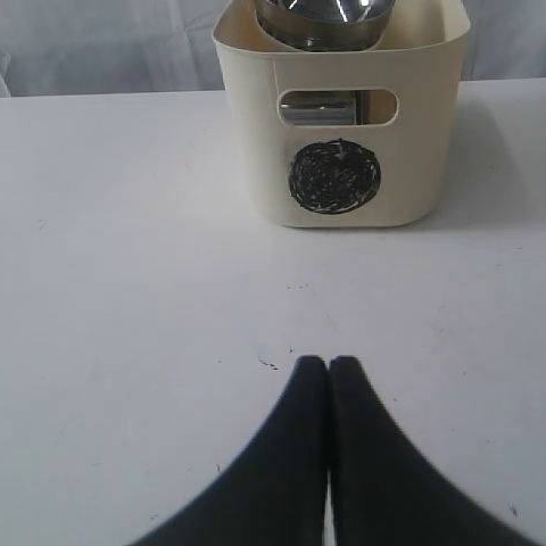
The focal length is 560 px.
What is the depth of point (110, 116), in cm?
65.0
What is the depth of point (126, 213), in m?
0.48
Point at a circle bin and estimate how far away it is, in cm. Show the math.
Location: (371, 173)
Endpoints: (231, 113), (454, 113)
Span in pixels = 454 − 231 = 223 px
Physical span ≈ 15.8 cm
Depth = focal length × physical span / span in pixels = 560 × 15.8 / 223 = 39.7 cm
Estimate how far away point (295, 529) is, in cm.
6.1
